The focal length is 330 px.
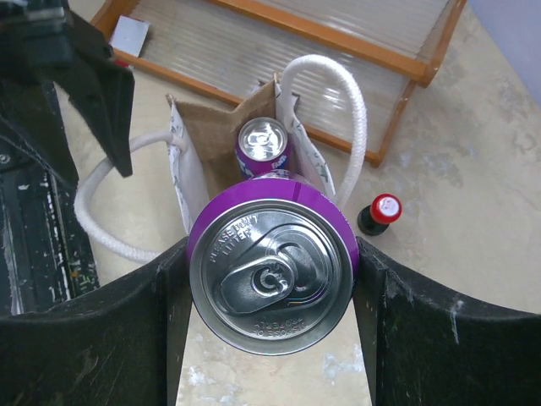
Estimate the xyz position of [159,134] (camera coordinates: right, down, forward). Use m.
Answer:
(-0.111, -0.070, 0.316)

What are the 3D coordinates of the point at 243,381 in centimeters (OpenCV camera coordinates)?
(-4.1, 21.2, 40.3)

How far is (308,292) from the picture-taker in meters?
0.11

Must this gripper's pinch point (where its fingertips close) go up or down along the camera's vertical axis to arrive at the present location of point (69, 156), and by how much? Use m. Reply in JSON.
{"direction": "up", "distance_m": 0.055}

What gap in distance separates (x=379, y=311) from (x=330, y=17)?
549mm

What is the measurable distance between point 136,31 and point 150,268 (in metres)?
0.55

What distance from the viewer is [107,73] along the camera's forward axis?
0.753 feet

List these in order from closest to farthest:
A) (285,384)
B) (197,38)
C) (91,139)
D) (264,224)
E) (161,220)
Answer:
1. (264,224)
2. (285,384)
3. (161,220)
4. (91,139)
5. (197,38)

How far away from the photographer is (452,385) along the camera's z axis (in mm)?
65

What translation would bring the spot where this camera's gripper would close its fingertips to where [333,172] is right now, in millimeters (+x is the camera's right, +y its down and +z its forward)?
(84, -66, 332)

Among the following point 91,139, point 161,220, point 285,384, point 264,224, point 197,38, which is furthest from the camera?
point 197,38

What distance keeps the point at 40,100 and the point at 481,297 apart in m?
0.52

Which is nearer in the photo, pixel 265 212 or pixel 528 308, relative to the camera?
pixel 265 212

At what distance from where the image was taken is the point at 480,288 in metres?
0.43

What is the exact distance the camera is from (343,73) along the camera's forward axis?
0.757 ft

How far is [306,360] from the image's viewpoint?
16.13 inches

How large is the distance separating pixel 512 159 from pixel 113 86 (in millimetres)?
533

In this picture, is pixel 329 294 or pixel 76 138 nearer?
pixel 329 294

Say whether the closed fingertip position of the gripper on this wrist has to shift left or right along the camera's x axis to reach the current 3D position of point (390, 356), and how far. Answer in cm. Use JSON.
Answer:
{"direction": "right", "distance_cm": 3.3}

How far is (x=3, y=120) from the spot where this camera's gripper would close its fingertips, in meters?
0.18

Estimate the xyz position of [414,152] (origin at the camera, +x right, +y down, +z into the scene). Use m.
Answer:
(0.206, -0.081, 0.492)

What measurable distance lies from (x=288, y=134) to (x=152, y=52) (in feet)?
1.07

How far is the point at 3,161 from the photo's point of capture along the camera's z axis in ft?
1.54

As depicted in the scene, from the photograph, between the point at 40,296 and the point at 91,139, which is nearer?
the point at 40,296

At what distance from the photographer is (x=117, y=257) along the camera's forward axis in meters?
0.45

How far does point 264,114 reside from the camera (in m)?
0.39

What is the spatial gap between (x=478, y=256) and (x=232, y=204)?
1.475ft
